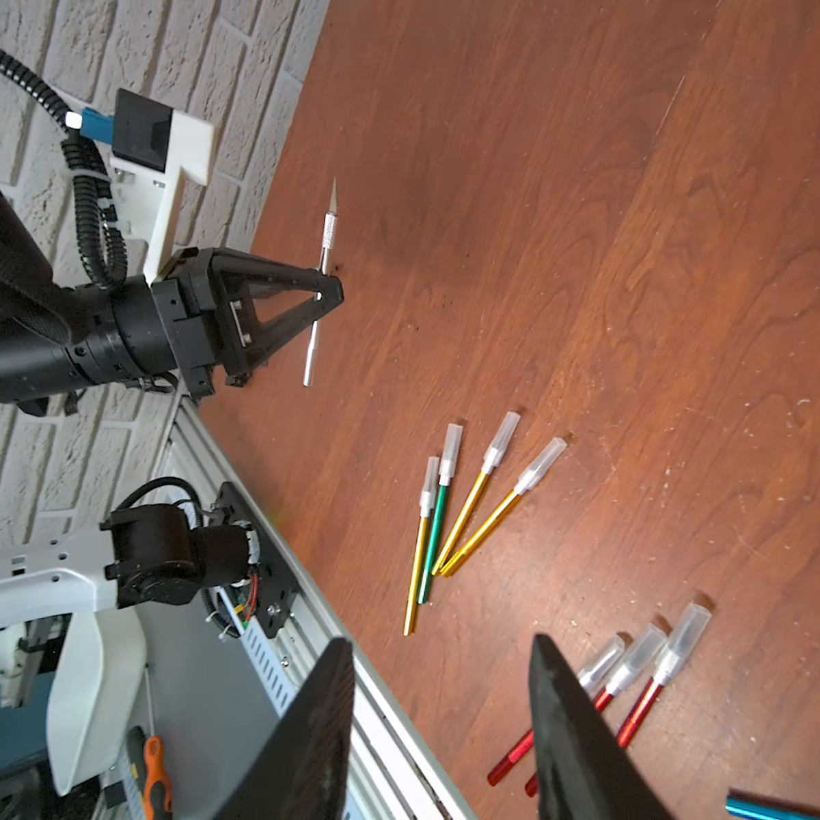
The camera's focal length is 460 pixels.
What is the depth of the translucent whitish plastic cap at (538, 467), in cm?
31.7
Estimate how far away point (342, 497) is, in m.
0.471
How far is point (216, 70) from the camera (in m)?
0.595
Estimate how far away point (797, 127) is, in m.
0.254
